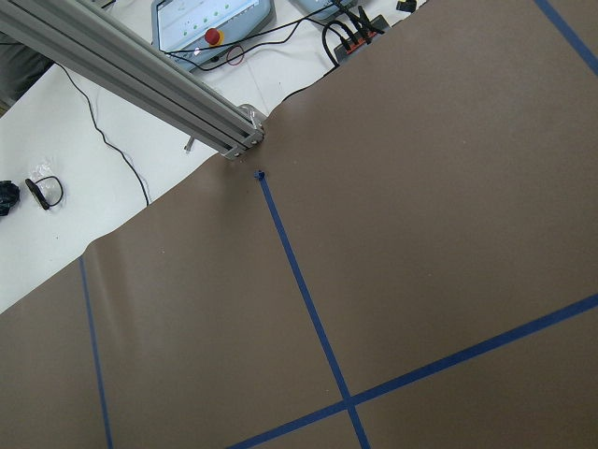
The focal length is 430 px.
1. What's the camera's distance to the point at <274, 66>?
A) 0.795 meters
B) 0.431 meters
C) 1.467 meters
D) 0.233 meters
A
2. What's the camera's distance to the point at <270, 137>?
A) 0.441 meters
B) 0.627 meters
B
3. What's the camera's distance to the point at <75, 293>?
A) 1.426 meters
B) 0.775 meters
B
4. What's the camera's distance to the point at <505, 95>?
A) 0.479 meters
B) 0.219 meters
A
